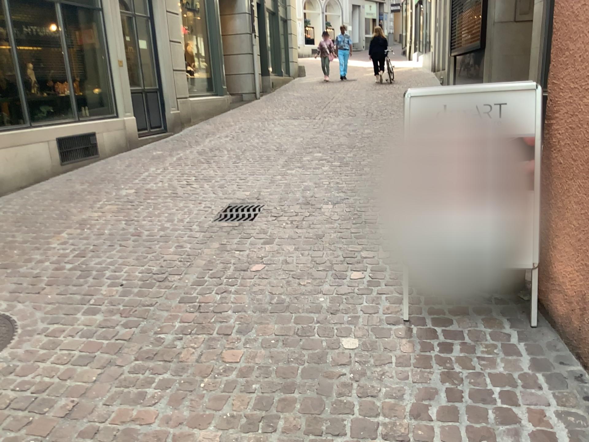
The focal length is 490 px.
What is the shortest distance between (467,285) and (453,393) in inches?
35.6

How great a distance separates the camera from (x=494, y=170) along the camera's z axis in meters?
2.36

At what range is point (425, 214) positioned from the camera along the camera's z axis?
2.45 metres

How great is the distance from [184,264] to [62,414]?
141cm

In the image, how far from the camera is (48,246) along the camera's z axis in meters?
3.82

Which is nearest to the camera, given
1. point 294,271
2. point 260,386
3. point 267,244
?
point 260,386

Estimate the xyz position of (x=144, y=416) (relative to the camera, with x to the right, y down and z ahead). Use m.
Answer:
(-0.60, 0.81, 2.01)

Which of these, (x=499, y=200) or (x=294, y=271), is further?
(x=294, y=271)

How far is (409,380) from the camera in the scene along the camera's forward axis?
2072 mm

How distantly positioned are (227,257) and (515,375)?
1989 millimetres

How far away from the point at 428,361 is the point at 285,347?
0.67m

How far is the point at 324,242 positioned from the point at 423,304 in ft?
3.58

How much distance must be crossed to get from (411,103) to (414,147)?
0.22 m

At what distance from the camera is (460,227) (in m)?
2.41

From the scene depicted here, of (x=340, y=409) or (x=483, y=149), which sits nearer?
(x=340, y=409)

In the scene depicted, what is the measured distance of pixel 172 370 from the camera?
2.29 metres

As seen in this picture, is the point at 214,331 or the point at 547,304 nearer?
the point at 547,304

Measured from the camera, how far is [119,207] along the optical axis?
4.63m

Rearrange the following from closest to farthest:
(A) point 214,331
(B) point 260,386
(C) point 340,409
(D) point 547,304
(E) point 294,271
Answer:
(C) point 340,409 → (B) point 260,386 → (D) point 547,304 → (A) point 214,331 → (E) point 294,271

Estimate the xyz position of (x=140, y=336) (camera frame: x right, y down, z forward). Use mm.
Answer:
(-789, 608, 2582)

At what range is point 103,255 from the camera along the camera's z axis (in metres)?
3.58

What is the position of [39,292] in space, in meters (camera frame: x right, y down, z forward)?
(-1.59, 0.45, 3.11)

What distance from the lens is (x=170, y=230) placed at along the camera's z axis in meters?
4.00
